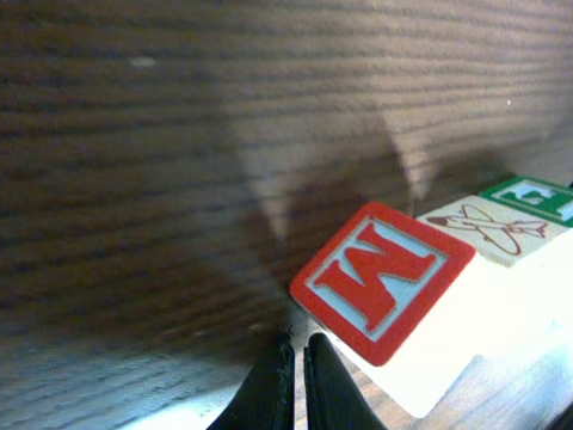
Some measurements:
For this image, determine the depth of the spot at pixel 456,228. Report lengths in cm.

10.1

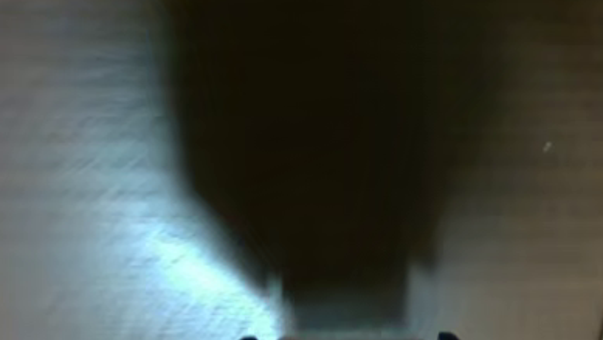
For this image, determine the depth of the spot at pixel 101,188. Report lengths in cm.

9.7

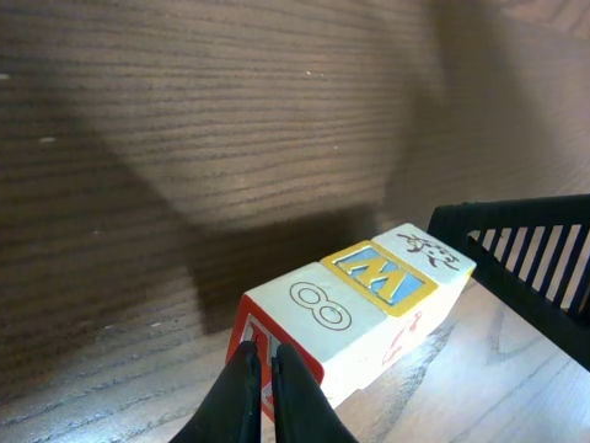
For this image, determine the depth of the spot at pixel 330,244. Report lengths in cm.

16.5

